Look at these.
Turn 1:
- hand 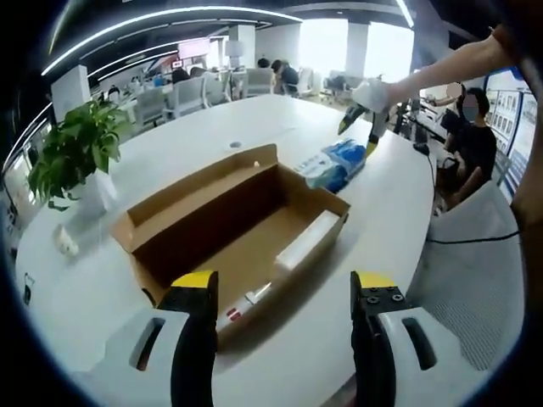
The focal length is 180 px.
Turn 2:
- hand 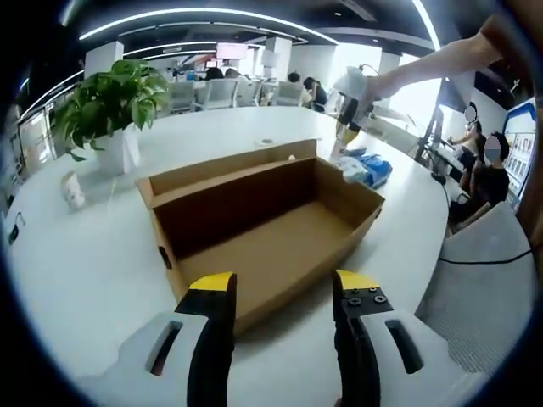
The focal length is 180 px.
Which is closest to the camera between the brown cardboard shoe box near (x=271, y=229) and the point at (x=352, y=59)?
brown cardboard shoe box near (x=271, y=229)

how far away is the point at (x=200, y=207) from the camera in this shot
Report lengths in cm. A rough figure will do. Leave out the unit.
22

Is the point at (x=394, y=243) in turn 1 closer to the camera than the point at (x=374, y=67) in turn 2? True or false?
true

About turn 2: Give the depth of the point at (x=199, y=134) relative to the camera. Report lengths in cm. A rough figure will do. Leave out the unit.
59

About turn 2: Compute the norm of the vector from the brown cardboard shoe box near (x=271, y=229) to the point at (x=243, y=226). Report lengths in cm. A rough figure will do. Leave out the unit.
5

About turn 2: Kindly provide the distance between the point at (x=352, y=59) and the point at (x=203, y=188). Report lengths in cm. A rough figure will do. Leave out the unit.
591

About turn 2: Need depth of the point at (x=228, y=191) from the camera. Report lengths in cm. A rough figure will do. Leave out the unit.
24

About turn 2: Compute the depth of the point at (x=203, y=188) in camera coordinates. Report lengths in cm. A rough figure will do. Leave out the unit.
22

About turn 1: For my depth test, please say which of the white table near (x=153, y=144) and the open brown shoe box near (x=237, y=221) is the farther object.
white table

